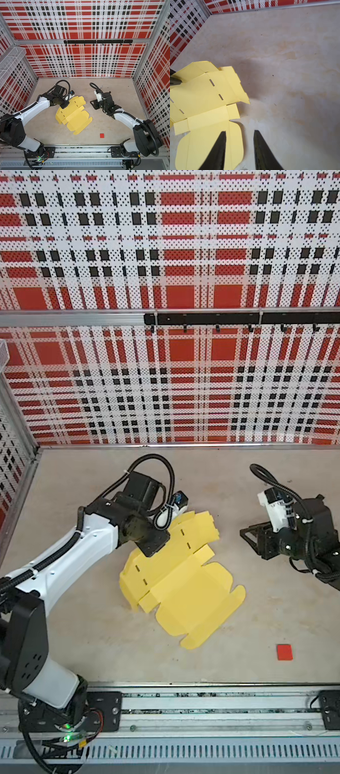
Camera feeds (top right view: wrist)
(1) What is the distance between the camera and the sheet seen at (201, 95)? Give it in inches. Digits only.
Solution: 9.2
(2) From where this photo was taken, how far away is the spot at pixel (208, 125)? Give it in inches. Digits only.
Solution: 10.4
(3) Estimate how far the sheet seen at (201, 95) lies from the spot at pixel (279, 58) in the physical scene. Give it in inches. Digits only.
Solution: 9.6
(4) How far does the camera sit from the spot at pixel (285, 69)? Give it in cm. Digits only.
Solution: 27.9
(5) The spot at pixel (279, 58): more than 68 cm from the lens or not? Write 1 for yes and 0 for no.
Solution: 0
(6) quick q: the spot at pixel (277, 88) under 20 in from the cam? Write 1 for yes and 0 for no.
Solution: 1
